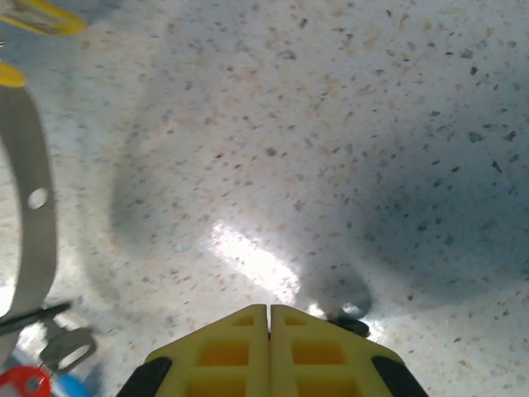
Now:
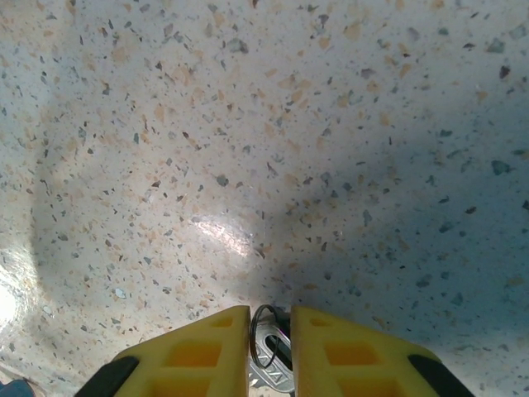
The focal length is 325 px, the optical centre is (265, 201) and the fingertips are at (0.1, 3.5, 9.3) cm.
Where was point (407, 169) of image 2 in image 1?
[408, 139]
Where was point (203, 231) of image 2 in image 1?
[253, 192]
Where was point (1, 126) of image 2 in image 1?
[102, 115]
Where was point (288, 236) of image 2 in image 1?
[319, 194]
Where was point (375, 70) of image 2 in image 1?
[385, 70]
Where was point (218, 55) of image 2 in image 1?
[274, 60]
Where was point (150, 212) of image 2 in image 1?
[212, 178]
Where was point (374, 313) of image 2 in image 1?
[385, 255]
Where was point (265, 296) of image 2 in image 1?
[299, 244]
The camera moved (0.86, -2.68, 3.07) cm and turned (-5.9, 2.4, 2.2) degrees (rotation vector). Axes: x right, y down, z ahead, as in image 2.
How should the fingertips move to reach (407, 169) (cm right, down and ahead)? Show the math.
In image 1: (408, 139)
Lens distortion: small
With the camera's turn undone = (408, 139) rotated by (5.9, -2.4, -2.2) degrees = (392, 100)
Disparity in y = 100 − 169 = -69 px
Pixels from centre = 100 − 201 = -101 px
Depth = (focal length × move down − pixels from centre × move ahead) / disparity = (325 × (-2.68) − (-101) × 3.07) / (-69) = (-871 − (-310.07)) / (-69) = -560.93 / (-69) = 8.1 cm
Right of the camera = (x − centre x) × depth / focal length = (407 − 265) × 8.1 / 325 = 3.5 cm
Down from the camera = (y − centre y) × depth / focal length = (169 − 201) × 8.1 / 325 = -0.8 cm
Offset = (right, down, depth) − fingertips = (3.5, -0.8, 8.1) − (0.1, 3.5, 9.3) = (3.4, -4.3, -1.2) cm
Would closing now pinch that exact spot? no
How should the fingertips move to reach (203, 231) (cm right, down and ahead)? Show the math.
In image 1: (253, 192)
Lens distortion: small
With the camera's turn undone = (253, 192) rotated by (5.9, -2.4, -2.2) degrees = (238, 159)
Disparity in y = 159 − 231 = -72 px
Pixels from centre = 159 − 201 = -42 px
Depth = (focal length × move down − pixels from centre × move ahead) / disparity = (325 × (-2.68) − (-42) × 3.07) / (-72) = (-871 − (-128.94)) / (-72) = -742.06 / (-72) = 10.3 cm
Right of the camera = (x − centre x) × depth / focal length = (203 − 265) × 10.3 / 325 = -2.0 cm
Down from the camera = (y − centre y) × depth / focal length = (231 − 201) × 10.3 / 325 = 1.0 cm
Offset = (right, down, depth) − fingertips = (-2.0, 1.0, 10.3) − (0.1, 3.5, 9.3) = (-2.1, -2.5, 1.0) cm
Would closing now pinch that exact spot? no
